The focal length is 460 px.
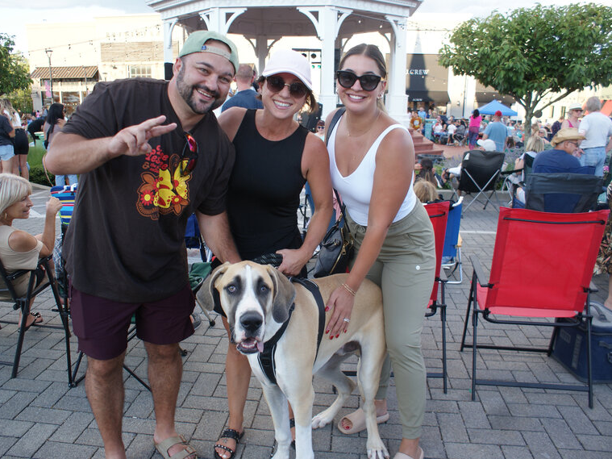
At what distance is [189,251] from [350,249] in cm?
458

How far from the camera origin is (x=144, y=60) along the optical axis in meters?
51.0

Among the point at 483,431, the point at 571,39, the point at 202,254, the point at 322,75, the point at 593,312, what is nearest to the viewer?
the point at 483,431

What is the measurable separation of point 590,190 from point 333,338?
4.74 metres

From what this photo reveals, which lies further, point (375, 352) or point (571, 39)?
point (571, 39)

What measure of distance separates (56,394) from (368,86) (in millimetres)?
3090

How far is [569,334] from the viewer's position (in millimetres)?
3839

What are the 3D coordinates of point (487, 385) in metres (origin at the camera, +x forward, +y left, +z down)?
(3.54, -1.38, 1.19)

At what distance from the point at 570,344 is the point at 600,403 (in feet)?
1.77

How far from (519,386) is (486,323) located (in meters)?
1.34

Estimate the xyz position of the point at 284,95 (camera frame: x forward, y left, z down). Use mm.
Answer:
(2521, 120, -735)

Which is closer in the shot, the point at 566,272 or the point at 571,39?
the point at 566,272

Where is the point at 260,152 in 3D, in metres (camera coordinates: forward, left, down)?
(2.62, 0.26, -0.44)

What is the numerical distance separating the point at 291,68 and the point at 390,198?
2.87 ft

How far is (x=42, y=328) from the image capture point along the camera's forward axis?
439cm

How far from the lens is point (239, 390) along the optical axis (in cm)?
291

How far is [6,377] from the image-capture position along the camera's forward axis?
357 cm

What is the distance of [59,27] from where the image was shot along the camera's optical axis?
201 ft

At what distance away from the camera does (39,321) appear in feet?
14.5

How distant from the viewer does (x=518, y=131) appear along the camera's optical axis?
2724 cm

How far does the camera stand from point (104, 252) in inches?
93.2

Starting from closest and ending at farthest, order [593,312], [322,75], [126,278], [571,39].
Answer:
[126,278], [593,312], [571,39], [322,75]

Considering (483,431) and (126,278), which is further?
(483,431)
